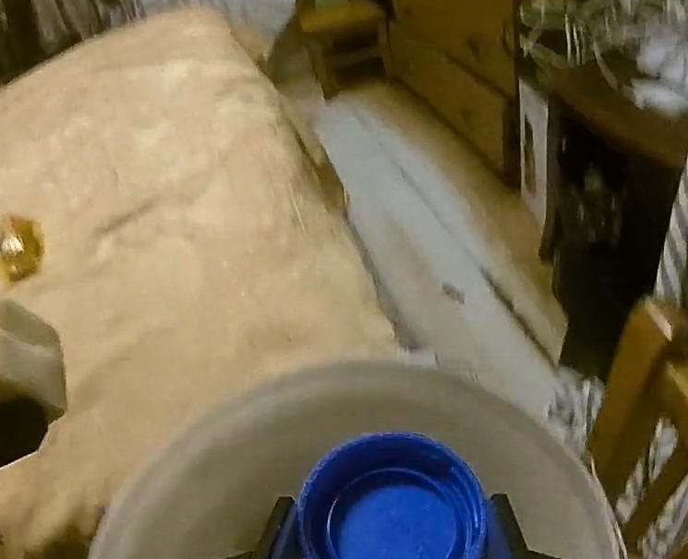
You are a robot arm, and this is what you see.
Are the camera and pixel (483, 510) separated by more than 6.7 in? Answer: No
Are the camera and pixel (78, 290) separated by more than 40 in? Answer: No
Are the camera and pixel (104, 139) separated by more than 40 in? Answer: No
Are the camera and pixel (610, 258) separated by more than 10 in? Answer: Yes
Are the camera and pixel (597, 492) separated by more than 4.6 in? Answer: Yes
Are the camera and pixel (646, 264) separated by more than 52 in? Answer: No
